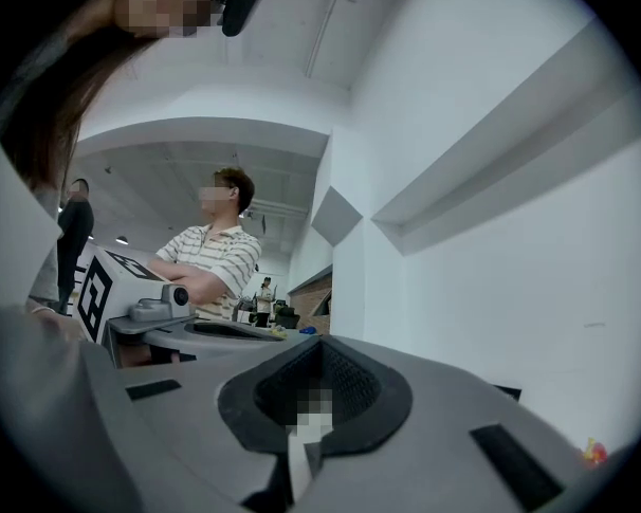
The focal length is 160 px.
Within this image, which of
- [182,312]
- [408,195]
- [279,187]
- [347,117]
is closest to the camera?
[182,312]

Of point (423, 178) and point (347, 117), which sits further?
point (347, 117)

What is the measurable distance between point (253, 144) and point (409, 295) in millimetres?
1329

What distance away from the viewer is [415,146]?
408 mm

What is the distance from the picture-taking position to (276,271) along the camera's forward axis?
5471mm

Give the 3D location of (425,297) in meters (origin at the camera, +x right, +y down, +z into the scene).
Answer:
(0.377, 0.148, 0.502)

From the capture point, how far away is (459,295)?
377 millimetres

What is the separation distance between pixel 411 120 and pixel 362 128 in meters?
0.555

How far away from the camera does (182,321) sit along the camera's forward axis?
11.8 centimetres

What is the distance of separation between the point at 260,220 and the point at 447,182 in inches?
147.03

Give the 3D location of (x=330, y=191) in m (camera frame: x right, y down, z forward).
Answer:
(0.045, -0.292, 0.692)

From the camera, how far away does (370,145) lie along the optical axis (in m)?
0.725

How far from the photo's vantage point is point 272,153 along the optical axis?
217.3 cm

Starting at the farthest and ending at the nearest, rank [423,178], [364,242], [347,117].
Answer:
[347,117] → [364,242] → [423,178]

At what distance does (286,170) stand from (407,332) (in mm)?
2760

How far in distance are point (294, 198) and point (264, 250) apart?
9.924ft

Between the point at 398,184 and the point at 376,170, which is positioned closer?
the point at 398,184

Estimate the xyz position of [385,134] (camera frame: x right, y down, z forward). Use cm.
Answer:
(29.1, -54.7, 58.7)

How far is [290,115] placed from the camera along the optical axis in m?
0.869

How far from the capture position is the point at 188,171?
253.3 cm

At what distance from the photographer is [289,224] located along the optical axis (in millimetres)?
4128

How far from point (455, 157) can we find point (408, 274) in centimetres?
45.0
